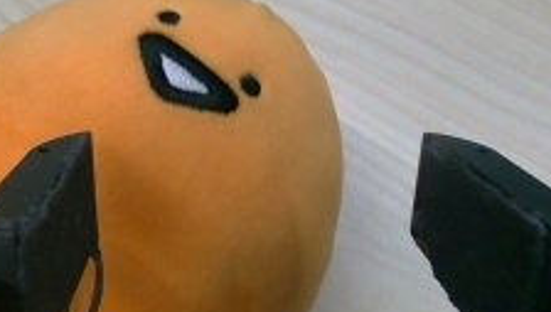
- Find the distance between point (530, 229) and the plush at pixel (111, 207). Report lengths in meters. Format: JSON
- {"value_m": 0.069}
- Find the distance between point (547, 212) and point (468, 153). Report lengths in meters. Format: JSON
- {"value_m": 0.019}
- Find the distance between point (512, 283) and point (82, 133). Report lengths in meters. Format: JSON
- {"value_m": 0.072}
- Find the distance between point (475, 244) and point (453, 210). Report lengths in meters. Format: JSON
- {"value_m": 0.007}
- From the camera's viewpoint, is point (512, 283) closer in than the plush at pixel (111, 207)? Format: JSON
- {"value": true}
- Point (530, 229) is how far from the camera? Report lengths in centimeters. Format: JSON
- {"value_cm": 7.5}
